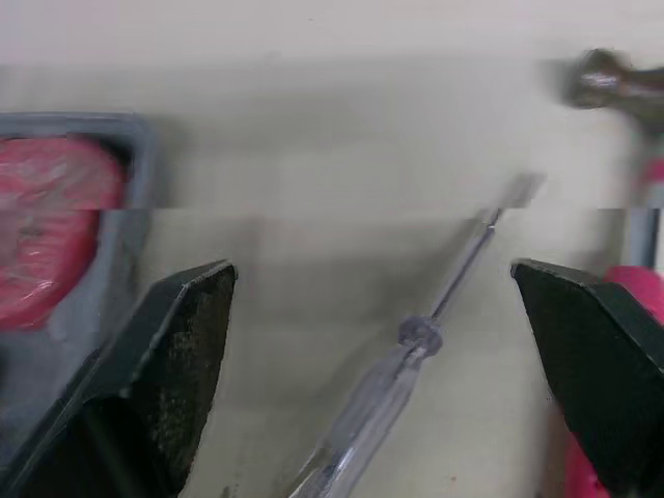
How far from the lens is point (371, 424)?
0.351 feet

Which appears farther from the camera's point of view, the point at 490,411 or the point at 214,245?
the point at 214,245

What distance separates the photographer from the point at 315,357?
115 mm

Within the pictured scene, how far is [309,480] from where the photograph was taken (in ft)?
0.337

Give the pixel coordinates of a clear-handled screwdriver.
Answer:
(400,384)

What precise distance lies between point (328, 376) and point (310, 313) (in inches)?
0.73

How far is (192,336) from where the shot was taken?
7.1 centimetres

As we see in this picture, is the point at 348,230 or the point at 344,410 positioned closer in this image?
the point at 344,410

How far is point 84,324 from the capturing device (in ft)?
0.352

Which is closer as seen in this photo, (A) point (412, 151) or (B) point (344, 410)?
(B) point (344, 410)

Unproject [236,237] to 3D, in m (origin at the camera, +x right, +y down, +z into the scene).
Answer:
(-0.031, -0.004, 0.129)

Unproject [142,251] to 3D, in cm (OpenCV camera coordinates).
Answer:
(-5.8, 0.1, 12.4)

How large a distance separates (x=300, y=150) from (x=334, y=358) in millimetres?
71

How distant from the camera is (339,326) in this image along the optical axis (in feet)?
0.388

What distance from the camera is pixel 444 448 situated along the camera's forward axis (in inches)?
4.12

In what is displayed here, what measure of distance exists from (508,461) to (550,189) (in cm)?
8.3

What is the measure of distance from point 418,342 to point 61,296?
3.87 inches

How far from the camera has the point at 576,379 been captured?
7.2 cm
